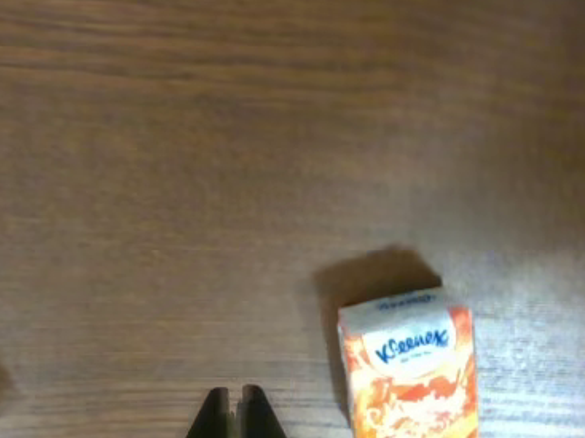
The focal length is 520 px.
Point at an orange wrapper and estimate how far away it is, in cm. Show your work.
Position in the image: (407, 332)
Opposite edges: (350, 386), (474, 368)
Apparent size = sqrt((474 - 350)**2 + (386 - 368)**2) = 125 px
Physical size ~ 5.3 cm
Distance = focal length * physical size / apparent size = 520 * 5.3 / 125 = 22.0 cm
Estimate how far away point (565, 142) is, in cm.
21.6
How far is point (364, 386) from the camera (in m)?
0.218
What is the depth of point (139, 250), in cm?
21.6
